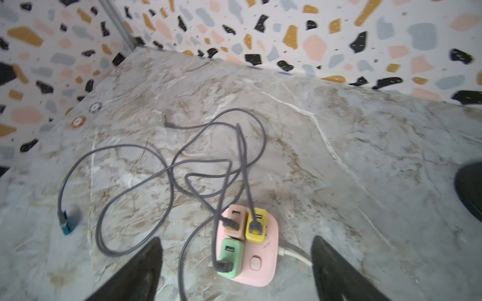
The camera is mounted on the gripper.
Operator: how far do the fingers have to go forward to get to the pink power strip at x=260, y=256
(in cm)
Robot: approximately 9.6 centimeters
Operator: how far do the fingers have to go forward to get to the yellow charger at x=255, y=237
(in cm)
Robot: approximately 8.7 centimeters
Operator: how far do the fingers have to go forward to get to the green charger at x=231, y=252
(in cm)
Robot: approximately 7.6 centimeters
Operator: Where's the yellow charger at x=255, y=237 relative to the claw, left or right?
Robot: right
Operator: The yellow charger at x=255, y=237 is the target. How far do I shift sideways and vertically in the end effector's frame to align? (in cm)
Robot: 2.2 centimeters right / 10.6 centimeters down
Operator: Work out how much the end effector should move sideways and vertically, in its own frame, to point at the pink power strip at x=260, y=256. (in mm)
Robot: 32 millimeters right / 156 millimeters down
